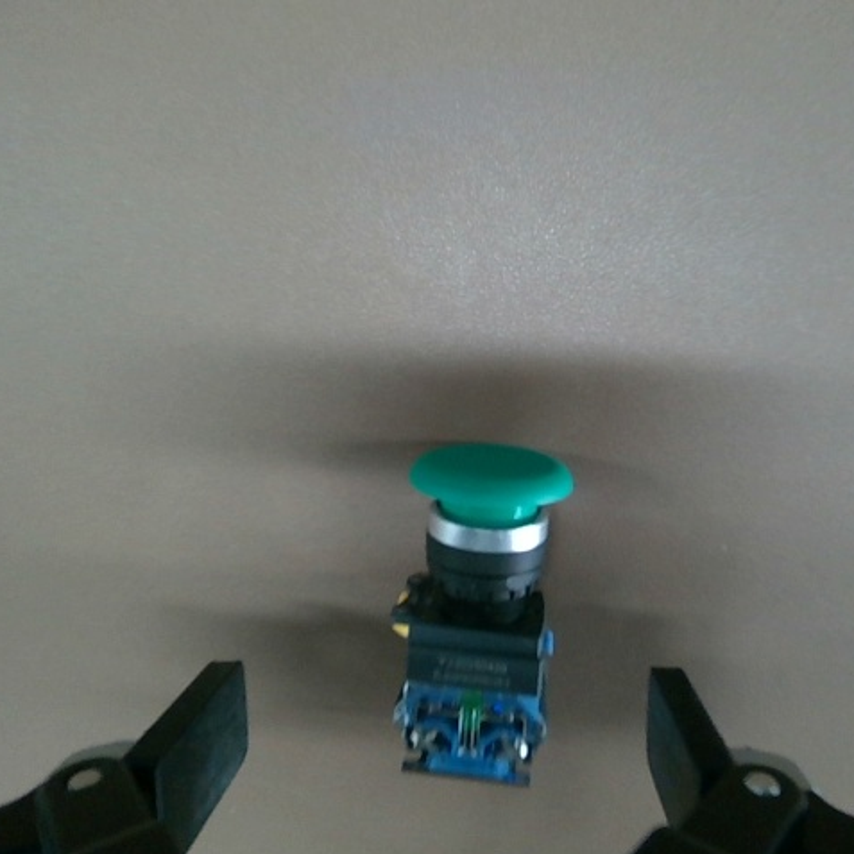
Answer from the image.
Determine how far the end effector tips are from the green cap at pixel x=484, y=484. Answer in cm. My estimate: 4.9 centimeters.
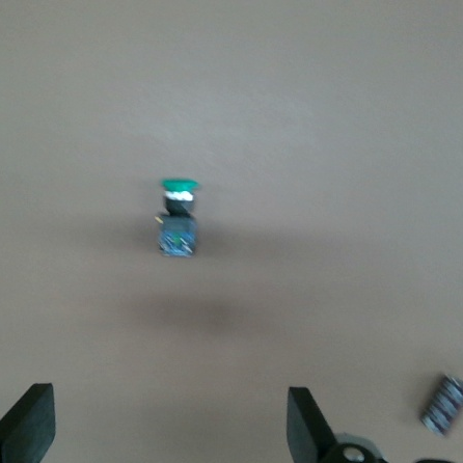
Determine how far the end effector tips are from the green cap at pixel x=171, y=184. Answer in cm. My estimate: 27.6 centimeters.
